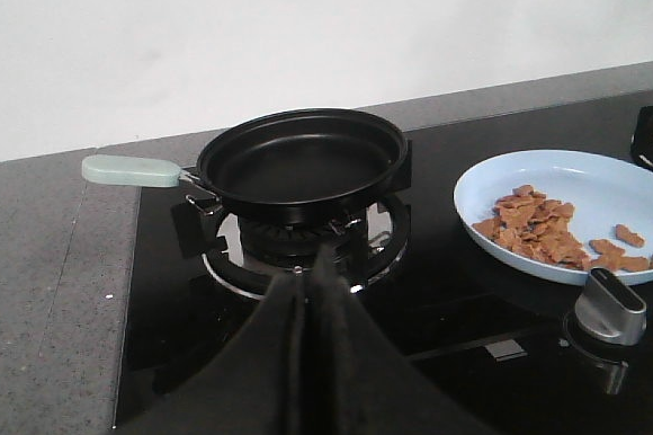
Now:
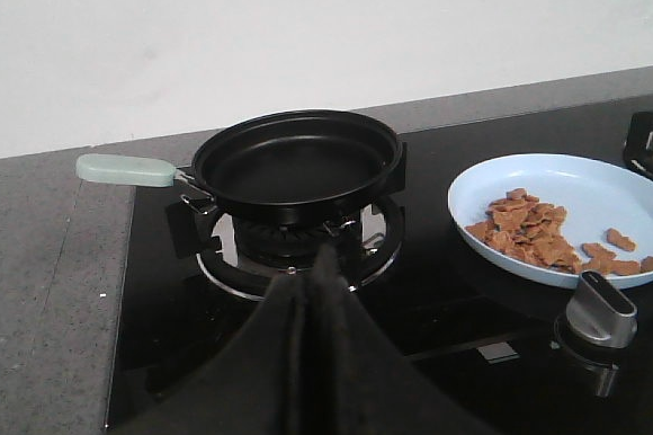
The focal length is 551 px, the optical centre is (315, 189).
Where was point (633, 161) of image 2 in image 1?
[641, 156]
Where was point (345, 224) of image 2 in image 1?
[350, 223]
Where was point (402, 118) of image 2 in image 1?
[406, 116]
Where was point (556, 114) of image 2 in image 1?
[563, 109]
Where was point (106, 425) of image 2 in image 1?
[114, 426]
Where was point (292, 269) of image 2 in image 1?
[298, 269]
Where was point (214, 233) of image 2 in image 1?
[220, 233]
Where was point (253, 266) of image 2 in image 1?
[259, 266]
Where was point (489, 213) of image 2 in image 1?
[495, 210]
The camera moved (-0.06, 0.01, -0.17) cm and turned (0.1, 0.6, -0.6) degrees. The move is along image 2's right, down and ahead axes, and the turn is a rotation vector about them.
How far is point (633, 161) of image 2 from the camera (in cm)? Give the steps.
In image 1: (641, 156)
Lens distortion: small
Corrected for the turn = (641, 156) rotated by (-0.1, -0.6, 0.6) degrees = (634, 161)
Parallax in x = 634 − 633 = 1 px, too small to triangulate
Estimated depth ≈ 54.6 cm
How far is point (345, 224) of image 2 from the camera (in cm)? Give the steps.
In image 1: (350, 223)
Lens distortion: small
Corrected for the turn = (350, 223) rotated by (-0.1, -0.6, 0.6) degrees = (344, 224)
Parallax in x = 344 − 345 = -1 px, too small to triangulate
Estimated depth ≈ 38.7 cm
